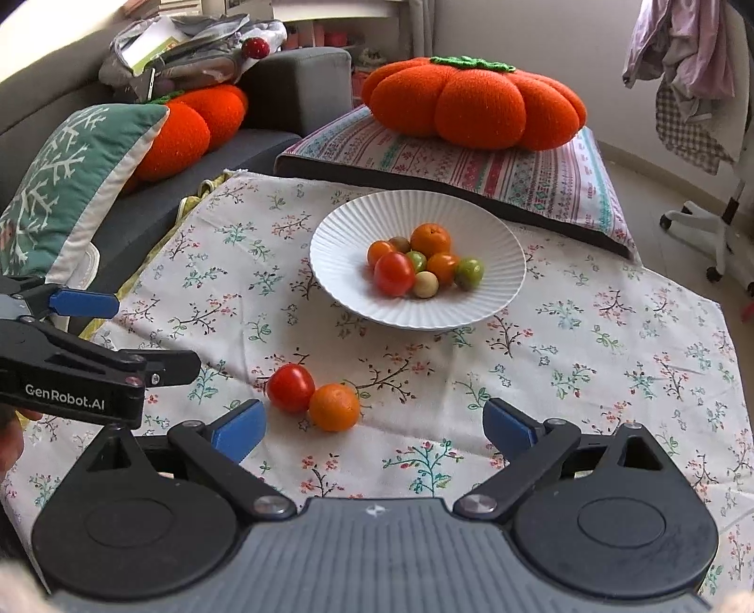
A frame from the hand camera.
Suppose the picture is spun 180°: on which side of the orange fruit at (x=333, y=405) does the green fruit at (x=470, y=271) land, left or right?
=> left
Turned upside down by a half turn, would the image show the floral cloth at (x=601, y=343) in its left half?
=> yes
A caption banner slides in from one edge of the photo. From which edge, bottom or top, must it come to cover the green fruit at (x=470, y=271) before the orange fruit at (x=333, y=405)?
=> top
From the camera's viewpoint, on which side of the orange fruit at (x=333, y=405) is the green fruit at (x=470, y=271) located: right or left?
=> right
